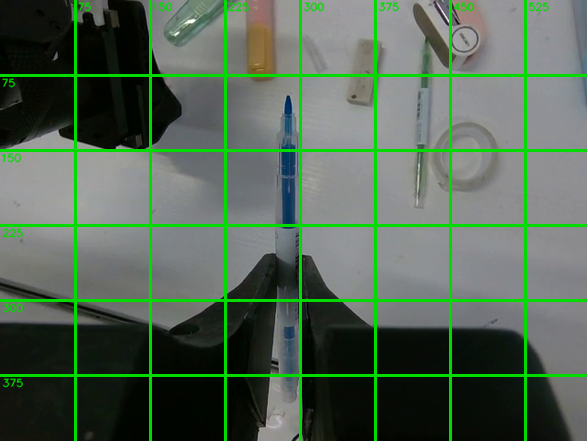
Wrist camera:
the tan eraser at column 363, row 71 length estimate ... 56 mm.
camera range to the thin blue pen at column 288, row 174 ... 130 mm.
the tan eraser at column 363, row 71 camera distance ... 311 mm.
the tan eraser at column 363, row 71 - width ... 20 mm.
